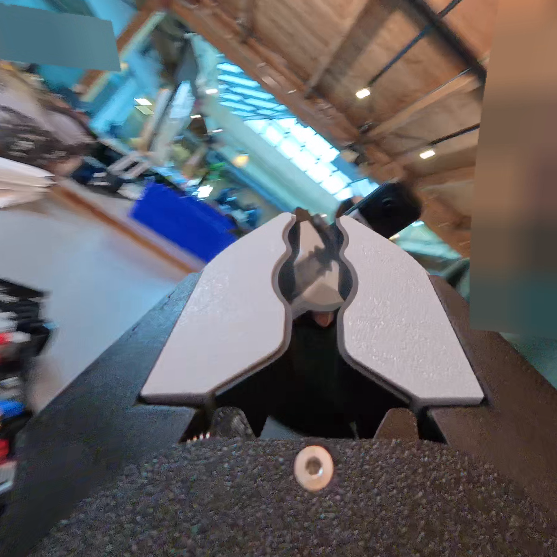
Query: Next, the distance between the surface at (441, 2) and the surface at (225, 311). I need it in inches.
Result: 143.7 in
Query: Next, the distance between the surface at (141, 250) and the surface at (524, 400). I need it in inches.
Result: 28.0 in
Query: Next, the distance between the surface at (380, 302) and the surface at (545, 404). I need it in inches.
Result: 1.5 in
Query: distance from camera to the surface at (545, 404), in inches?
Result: 2.3 in
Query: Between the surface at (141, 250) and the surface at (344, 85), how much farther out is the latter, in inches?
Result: 149.9 in
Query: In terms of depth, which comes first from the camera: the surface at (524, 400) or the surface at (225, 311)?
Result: the surface at (524, 400)
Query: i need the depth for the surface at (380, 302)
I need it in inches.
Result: 3.3 in
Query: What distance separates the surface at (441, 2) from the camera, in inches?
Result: 95.6 in
